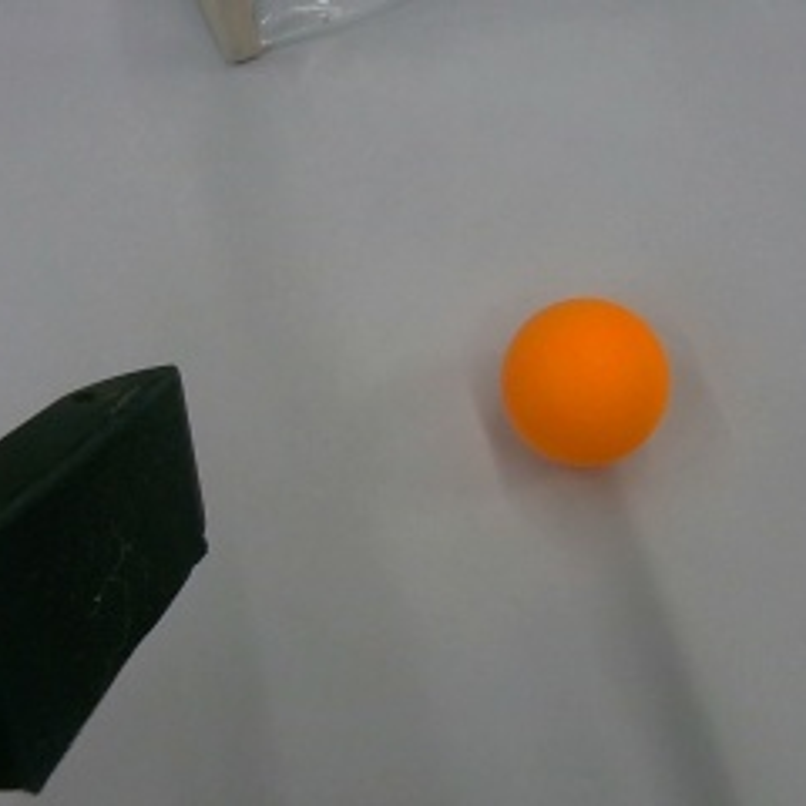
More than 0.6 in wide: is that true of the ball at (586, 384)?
yep
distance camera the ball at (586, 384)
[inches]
6.4 in
